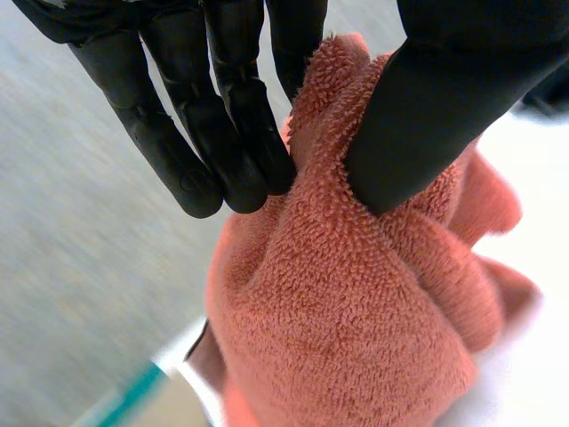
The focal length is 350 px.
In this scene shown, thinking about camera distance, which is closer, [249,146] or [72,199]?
[249,146]

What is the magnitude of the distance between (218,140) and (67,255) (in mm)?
512

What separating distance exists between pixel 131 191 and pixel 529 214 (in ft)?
1.79

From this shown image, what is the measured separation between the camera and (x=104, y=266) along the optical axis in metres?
0.54

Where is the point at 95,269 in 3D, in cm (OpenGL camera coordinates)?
(-29.4, -8.2, -53.8)

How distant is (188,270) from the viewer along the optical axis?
589 mm

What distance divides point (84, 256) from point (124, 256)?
0.185 ft

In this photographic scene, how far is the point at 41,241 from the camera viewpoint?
0.51 metres

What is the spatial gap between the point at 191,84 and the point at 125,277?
506 mm

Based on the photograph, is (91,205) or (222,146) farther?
(91,205)

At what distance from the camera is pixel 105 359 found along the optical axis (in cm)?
54.6

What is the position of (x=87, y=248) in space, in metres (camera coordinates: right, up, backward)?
(-0.304, -0.049, -0.533)

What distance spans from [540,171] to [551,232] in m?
0.14

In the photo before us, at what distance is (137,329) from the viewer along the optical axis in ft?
1.84

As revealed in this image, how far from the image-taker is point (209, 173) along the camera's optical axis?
122 mm

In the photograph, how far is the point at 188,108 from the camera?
0.402 ft

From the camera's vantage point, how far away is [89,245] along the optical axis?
533 millimetres

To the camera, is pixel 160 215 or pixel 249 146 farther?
pixel 160 215

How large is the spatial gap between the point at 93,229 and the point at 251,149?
1.628 ft

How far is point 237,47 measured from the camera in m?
0.12

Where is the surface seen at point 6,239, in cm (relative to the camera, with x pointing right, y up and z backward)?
(-39.9, -3.3, -49.4)
